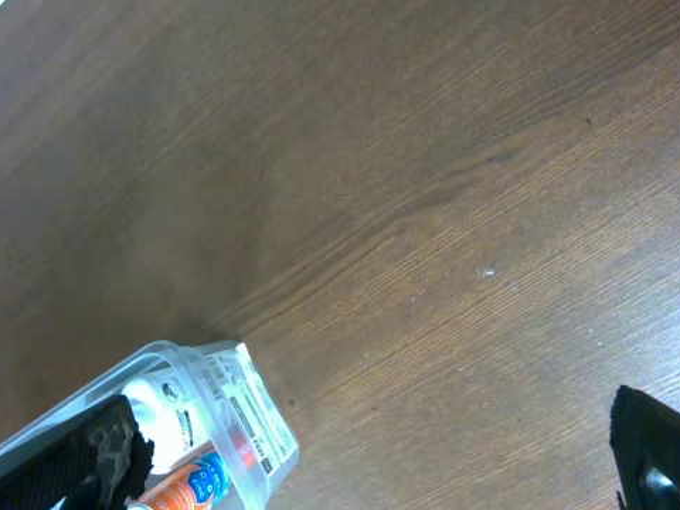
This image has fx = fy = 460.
The spot at pixel (524,281) is at a depth of three hundred twenty millimetres.
The distance between the lens and the spot at pixel (6,415) is four hundred fifty-five millimetres.
As far as I can tell, the spot at pixel (296,152) is three hundred seventy-three millimetres from the camera.
